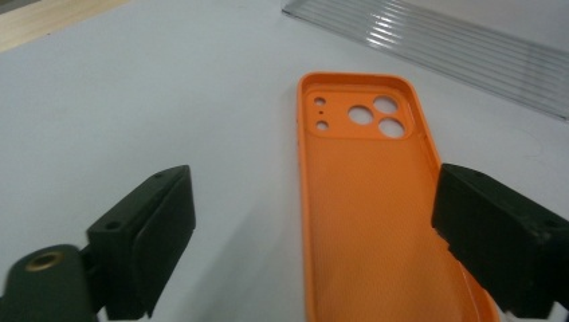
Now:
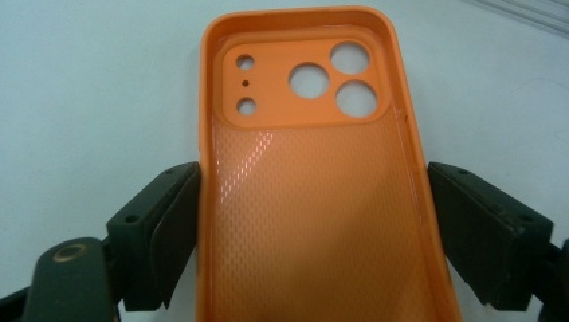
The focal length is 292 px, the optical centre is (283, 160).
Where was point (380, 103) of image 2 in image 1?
[406, 131]
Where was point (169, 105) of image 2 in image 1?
[271, 121]
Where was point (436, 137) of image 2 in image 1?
[445, 153]
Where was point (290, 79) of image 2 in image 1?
[348, 113]
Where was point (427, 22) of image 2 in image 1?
[431, 90]
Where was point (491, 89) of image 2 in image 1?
[476, 129]
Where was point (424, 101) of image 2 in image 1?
[435, 133]
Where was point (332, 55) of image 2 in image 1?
[374, 102]
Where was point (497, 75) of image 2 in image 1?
[479, 122]
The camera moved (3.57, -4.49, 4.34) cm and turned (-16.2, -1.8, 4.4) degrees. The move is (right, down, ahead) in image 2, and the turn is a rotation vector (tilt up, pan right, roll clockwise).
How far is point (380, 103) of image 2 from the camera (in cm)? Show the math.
Match in image 1: (406, 131)
Lens distortion: small
Without the rotation = (406, 131) rotated by (16.2, 1.8, -4.4) degrees = (421, 31)
Disparity in y = 31 − 103 = -72 px
Pixels from centre = 31 − 160 = -129 px
Depth = (focal length × move down − pixels from centre × move ahead) ÷ disparity = (292 × (-4.49) − (-129) × 4.34) ÷ (-72) = (-1311.08 − (-559.86)) ÷ (-72) = -751.22 ÷ (-72) = 10.4 cm
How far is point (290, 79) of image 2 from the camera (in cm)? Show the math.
Match in image 1: (348, 113)
Lens distortion: small
Without the rotation = (348, 113) rotated by (16.2, 1.8, -4.4) degrees = (357, 15)
Disparity in x = 357 − 290 = 67 px
Pixels from centre = 357 − 283 = 74 px
Depth = (focal length × move right − pixels from centre × move ahead) ÷ disparity = (292 × 3.57 − 74 × 4.34) ÷ 67 = (1042.44 − 321.16) ÷ 67 = 721.28 ÷ 67 = 10.8 cm
